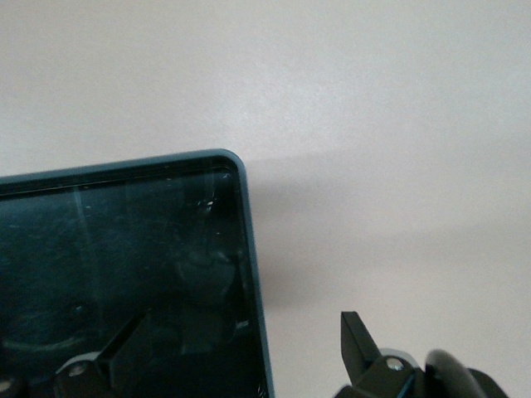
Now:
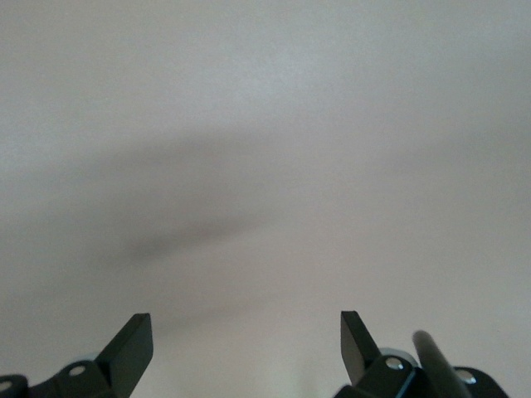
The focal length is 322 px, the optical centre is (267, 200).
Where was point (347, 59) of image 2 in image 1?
[279, 22]
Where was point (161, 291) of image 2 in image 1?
out of view
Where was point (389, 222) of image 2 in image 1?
[344, 288]
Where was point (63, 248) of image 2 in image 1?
out of view
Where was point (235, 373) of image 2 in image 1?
out of view
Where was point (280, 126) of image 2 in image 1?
[169, 116]
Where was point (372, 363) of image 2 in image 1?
on the gripper
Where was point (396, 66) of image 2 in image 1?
[358, 41]
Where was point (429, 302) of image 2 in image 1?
out of view
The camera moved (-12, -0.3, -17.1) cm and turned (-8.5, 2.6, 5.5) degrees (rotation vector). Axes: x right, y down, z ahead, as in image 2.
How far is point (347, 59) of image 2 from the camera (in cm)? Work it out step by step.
Same point in image 1: (279, 22)
Lens distortion: small
With the camera's turn undone = (279, 22) rotated by (8.5, -2.6, -5.5) degrees = (244, -46)
Shift in y = -46 − 59 = -105 px
Pixels from centre = -46 − 200 = -246 px
Depth = (focal length × move down − pixels from centre × move ahead) ÷ shift = (322 × (-0.3) − (-246) × (-17.1)) ÷ (-105) = (-96.6 − 4206.6) ÷ (-105) = -4303.2 ÷ (-105) = 41.0 cm
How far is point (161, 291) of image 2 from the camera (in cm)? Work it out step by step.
Same point in image 1: out of view, so can't triangulate
Depth by eye ≈ 46.4 cm
